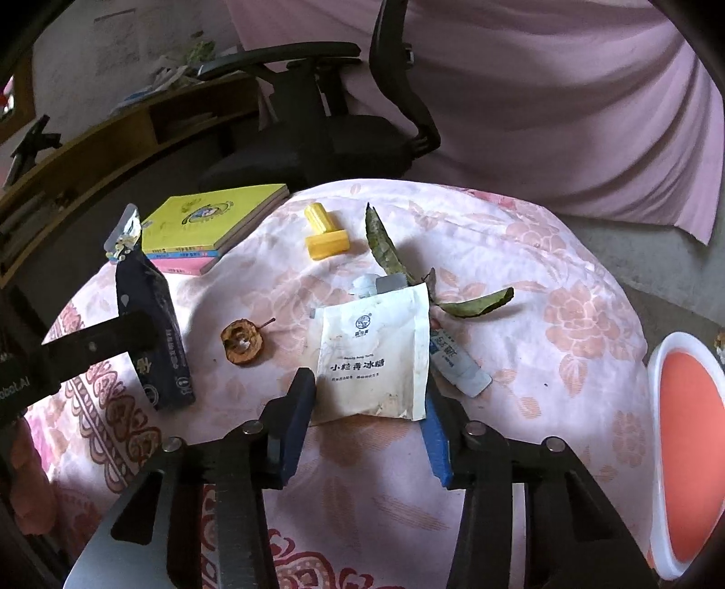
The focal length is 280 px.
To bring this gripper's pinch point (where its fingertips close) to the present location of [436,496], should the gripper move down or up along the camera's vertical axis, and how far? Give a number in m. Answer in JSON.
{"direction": "down", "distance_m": 0.036}

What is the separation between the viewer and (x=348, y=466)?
0.095 metres

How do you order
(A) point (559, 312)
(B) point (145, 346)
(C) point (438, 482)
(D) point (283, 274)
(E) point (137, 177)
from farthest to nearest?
(E) point (137, 177) > (D) point (283, 274) > (A) point (559, 312) > (B) point (145, 346) > (C) point (438, 482)

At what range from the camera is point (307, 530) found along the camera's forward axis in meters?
0.076

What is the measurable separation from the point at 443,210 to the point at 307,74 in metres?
0.292

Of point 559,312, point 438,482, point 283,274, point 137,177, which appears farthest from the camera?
point 137,177

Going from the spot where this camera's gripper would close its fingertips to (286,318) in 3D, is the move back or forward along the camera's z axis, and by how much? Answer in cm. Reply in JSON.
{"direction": "forward", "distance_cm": 2.6}

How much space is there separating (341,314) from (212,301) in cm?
9.1

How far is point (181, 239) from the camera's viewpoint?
21.5 centimetres

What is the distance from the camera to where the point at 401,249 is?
18.7 centimetres

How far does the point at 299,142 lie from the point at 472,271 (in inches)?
13.26

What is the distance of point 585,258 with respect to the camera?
0.162 meters

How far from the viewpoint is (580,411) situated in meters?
0.098

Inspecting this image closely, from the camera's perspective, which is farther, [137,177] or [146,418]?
[137,177]

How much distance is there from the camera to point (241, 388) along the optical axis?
0.123m

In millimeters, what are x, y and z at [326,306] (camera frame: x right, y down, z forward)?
(-19, 2, 161)

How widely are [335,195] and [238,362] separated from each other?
166 millimetres

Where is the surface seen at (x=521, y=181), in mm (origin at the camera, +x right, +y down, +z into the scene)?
(533, -397, 742)

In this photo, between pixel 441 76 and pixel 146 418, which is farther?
pixel 441 76

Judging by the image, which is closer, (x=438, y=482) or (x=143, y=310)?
(x=438, y=482)

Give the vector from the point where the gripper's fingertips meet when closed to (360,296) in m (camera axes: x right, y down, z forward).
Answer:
(0.000, -0.040, 0.032)

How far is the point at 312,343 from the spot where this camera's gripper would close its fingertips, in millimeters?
32

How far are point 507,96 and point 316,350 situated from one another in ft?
2.914

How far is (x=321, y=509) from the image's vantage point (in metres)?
0.083

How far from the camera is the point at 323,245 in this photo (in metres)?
0.185

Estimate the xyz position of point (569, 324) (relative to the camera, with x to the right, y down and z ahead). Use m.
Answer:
(0.129, 0.014, 0.135)

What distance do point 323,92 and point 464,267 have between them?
85.1 cm
